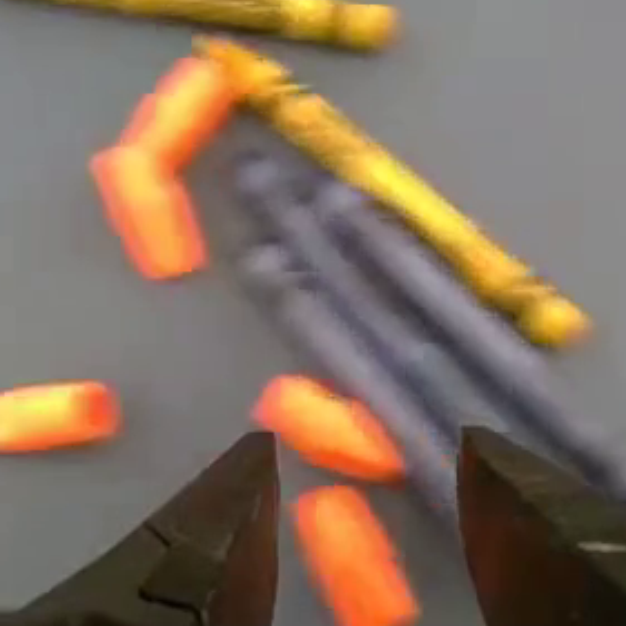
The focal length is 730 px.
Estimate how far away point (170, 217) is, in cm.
13.2
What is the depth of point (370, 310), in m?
0.136
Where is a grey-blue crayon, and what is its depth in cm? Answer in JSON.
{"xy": [286, 286], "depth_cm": 13.6}
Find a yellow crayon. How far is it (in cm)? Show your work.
Position in the image: (301, 114)
Edge pixels: (210, 39), (576, 341)
Apparent size = √((576 − 210)² + (341 − 39)²) = 475 px
True size ≈ 9.1 cm
Depth = focal length × true size ÷ apparent size = 730 × 9.1 ÷ 475 = 14.0 cm
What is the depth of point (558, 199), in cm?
14.4
